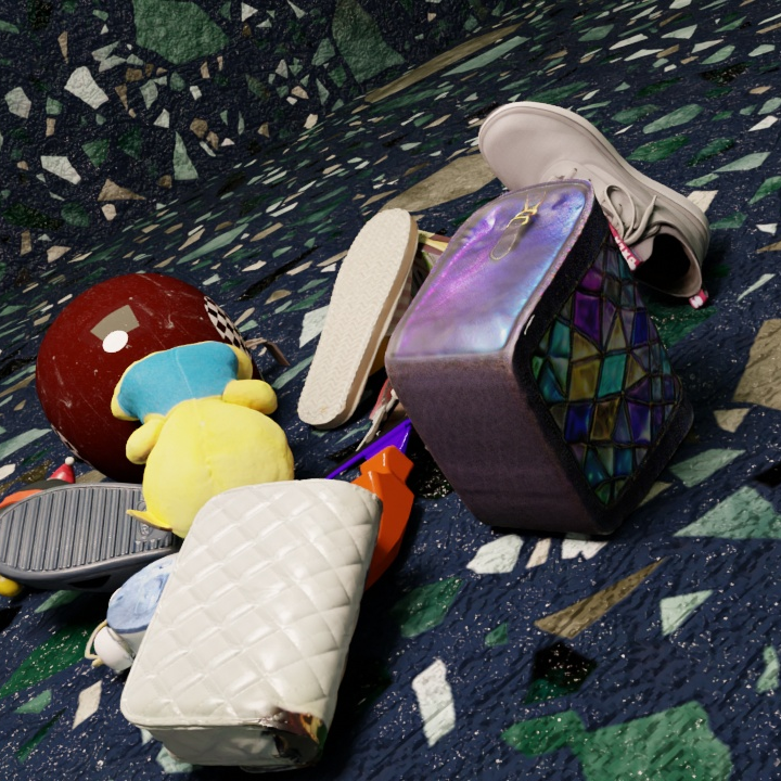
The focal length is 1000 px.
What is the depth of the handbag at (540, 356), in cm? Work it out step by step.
Edge pixels: (460, 226), (610, 534)
Physical size parallel to the image plane ≈ 25.2 cm
Size in the image = √((610 - 460)² + (534 - 226)²) = 343 px
Depth = focal length · physical size / size in the image = 1000 · 25.2 / 343 = 73.5 cm
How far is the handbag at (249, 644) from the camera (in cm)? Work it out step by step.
Edge pixels: (282, 481), (212, 766)
Physical size parallel to the image plane ≈ 19.9 cm
Size in the image = √((282 - 212)² + (766 - 481)²) = 293 px
Depth = focal length · physical size / size in the image = 1000 · 19.9 / 293 = 67.9 cm
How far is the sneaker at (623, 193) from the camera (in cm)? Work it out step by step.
Edge pixels: (478, 134), (707, 294)
Physical size parallel to the image plane ≈ 25.8 cm
Size in the image = √((707 - 478)² + (294 - 134)²) = 279 px
Depth = focal length · physical size / size in the image = 1000 · 25.8 / 279 = 92.5 cm
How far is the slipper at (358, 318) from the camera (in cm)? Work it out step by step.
Edge pixels: (398, 208), (330, 428)
Physical size parallel to the image plane ≈ 24.9 cm
Size in the image = √((398 - 330)² + (428 - 208)²) = 230 px
Depth = focal length · physical size / size in the image = 1000 · 24.9 / 230 = 108.3 cm
